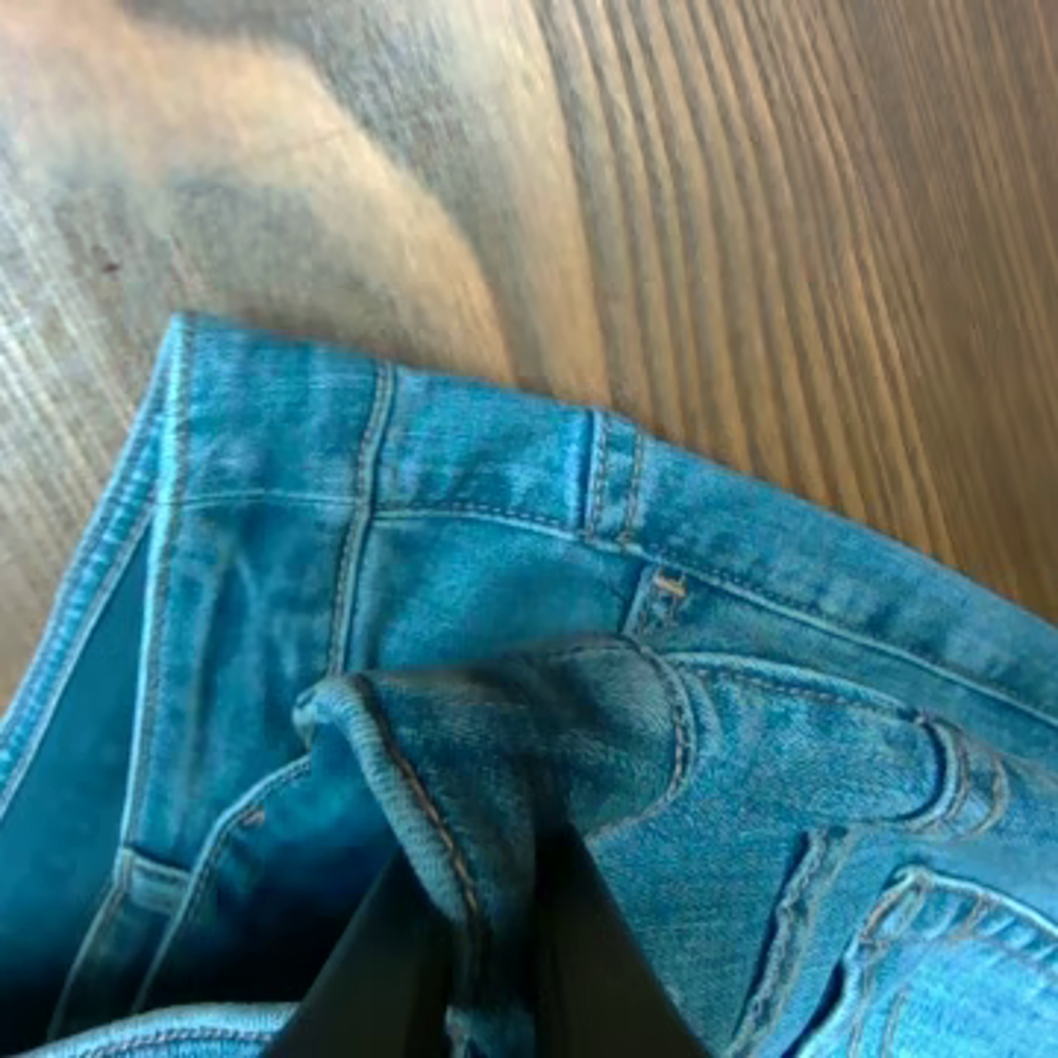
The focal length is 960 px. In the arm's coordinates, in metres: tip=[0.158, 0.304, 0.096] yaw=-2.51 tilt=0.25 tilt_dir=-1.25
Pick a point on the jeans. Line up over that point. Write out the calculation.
Jeans: at (451, 627)
Going straight down, the gripper lands at: (460, 597)
Gap right in the picture ≈ -0.002 m
Gap up in the picture ≈ -0.005 m
Picture right, in the arm's axes = (cos(yaw), sin(yaw)) = (cos(-2.51), sin(-2.51)) = (-0.807, -0.590)
Picture up, in the arm's axes = (-sin(yaw), cos(yaw)) = (0.590, -0.807)
Move = gap right * picture right + gap up * picture up = -0.002 * (-0.807, -0.590) + (-0.005) * (0.590, -0.807) = (-0.001, 0.005) m
Target = tip + move = (0.158, 0.304) + (-0.001, 0.005) = (0.157, 0.309) m
Length of the move = sqrt((-0.001)^2 + 0.005^2) = 0.005 m
Lined up before moving (within 0.02 m)? 0.005 < 0.02, so yes
